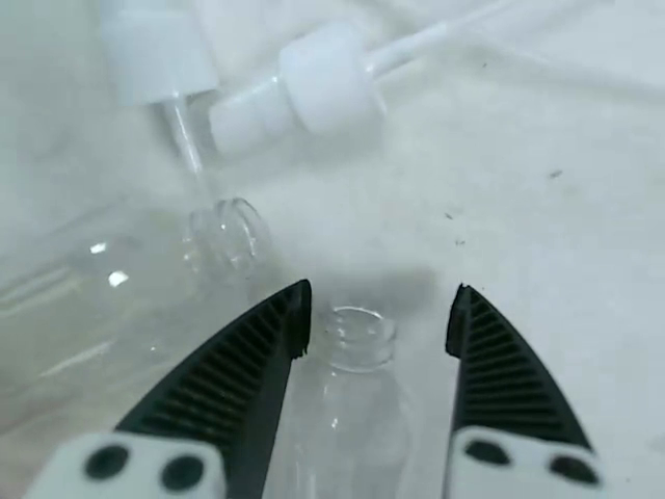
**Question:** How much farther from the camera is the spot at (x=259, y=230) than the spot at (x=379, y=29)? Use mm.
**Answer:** 20

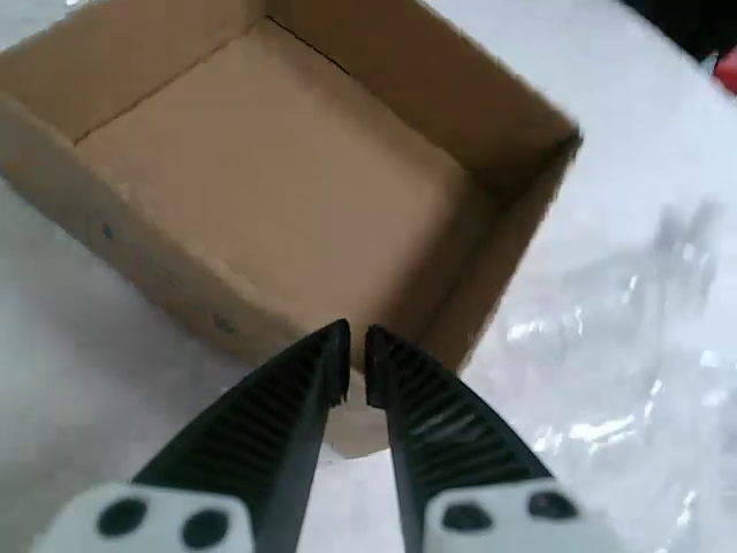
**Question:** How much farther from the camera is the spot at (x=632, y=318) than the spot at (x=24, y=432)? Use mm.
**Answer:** 96

